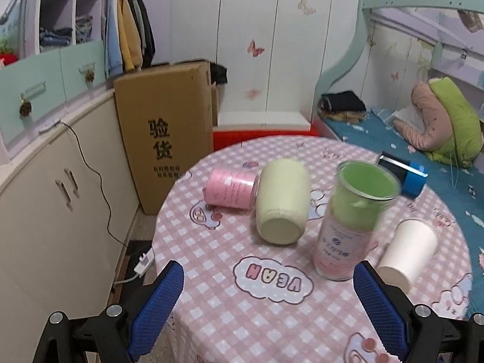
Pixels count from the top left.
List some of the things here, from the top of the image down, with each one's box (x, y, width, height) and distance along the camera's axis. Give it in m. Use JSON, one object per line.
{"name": "brown cardboard box", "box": [114, 63, 99, 152], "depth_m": 0.935}
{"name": "folded black cloth", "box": [319, 90, 47, 23], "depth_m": 1.497}
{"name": "blue and black can", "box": [377, 152, 51, 47], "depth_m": 0.386}
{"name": "pale green cup", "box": [329, 160, 72, 72], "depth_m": 0.223}
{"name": "green transparent plastic cup", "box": [313, 161, 88, 120], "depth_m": 0.223}
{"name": "pink cup", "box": [204, 167, 55, 43], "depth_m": 0.326}
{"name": "white paper cup", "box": [377, 218, 62, 77], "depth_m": 0.242}
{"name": "white power strip", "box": [134, 249, 21, 28], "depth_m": 1.002}

